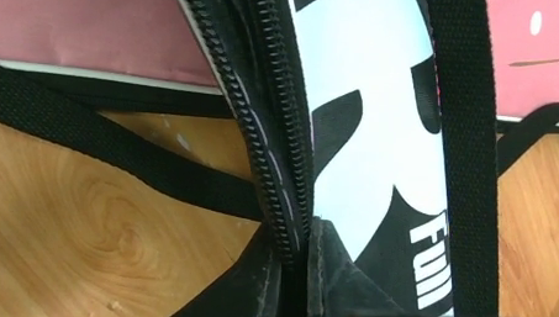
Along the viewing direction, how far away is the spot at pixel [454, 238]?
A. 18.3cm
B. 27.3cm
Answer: A
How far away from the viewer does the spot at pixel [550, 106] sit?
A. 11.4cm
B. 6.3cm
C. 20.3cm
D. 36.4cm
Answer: D
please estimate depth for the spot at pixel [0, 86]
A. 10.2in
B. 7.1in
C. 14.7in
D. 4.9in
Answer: B
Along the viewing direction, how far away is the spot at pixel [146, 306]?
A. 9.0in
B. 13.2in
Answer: A
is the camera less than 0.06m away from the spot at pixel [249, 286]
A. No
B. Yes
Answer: A
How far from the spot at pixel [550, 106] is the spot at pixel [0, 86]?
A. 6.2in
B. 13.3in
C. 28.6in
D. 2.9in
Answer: B
